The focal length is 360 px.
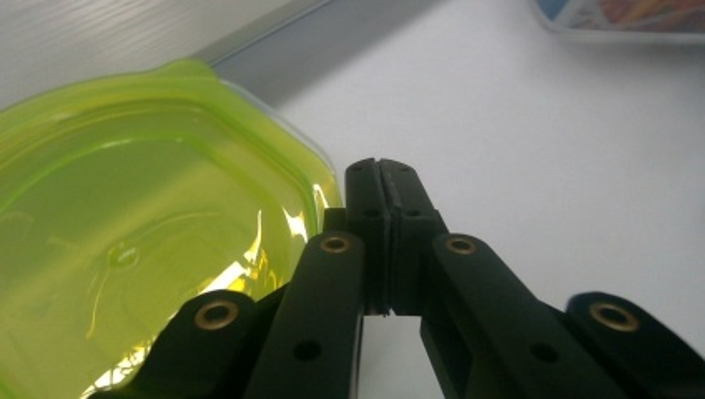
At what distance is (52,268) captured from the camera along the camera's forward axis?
0.410ft

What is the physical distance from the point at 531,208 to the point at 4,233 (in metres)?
0.218

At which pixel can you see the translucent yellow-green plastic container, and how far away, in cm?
(142, 250), 13.6 cm

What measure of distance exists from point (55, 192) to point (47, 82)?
0.051 metres

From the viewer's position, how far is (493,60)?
0.217 metres

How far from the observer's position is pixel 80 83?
152mm

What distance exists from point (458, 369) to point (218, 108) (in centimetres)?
15.0

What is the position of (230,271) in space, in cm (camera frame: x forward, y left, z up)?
(13.9, 4.7, -2.8)

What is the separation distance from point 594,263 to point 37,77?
0.866ft

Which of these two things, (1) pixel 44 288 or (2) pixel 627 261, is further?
(2) pixel 627 261

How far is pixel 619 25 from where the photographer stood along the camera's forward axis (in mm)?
229

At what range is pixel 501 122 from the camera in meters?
0.198

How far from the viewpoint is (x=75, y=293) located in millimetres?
122

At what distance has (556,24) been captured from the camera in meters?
0.228

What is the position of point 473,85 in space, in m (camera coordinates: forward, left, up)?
(0.206, -0.069, 0.065)

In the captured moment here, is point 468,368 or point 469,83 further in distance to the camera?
point 469,83

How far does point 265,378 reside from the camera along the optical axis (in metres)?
0.048

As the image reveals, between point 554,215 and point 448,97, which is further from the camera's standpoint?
point 448,97
